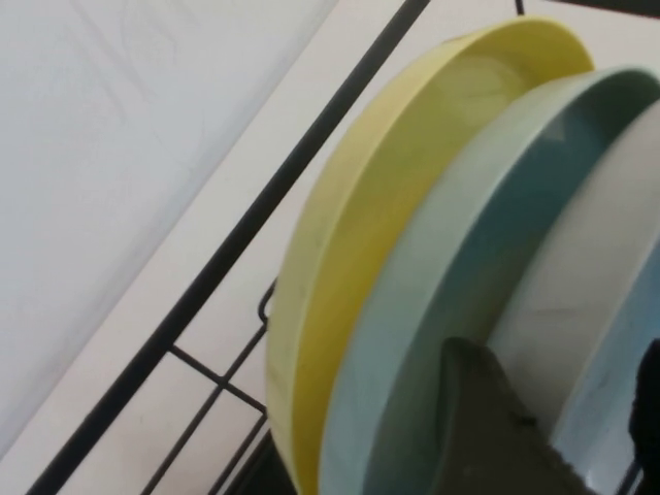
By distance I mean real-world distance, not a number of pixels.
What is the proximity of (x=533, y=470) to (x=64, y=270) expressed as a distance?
41.3 cm

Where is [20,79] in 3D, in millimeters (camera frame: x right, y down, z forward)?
(-179, -104, 372)

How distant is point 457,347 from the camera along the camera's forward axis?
0.109 meters

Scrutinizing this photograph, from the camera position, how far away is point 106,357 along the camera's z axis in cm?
44.8

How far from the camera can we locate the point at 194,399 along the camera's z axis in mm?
396

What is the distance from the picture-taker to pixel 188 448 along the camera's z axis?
0.381 metres

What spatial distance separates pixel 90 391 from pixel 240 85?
0.841 ft

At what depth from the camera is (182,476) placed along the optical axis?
1.222ft

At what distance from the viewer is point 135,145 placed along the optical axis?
44.3 centimetres

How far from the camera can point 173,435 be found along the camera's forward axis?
0.388 meters

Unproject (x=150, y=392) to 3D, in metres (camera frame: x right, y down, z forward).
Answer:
(-0.114, 0.090, 0.413)

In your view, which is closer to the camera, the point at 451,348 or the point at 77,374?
the point at 451,348

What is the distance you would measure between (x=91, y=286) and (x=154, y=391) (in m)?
0.096

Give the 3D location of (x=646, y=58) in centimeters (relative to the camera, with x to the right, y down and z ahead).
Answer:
(19.0, -11.7, 37.2)

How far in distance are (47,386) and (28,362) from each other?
2.2 cm

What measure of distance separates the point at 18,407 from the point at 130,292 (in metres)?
0.108

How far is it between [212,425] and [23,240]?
0.557ft

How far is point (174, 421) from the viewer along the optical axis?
15.49 inches

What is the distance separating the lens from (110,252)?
454mm

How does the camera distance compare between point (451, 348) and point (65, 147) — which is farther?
point (65, 147)

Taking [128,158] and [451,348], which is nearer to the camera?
[451,348]
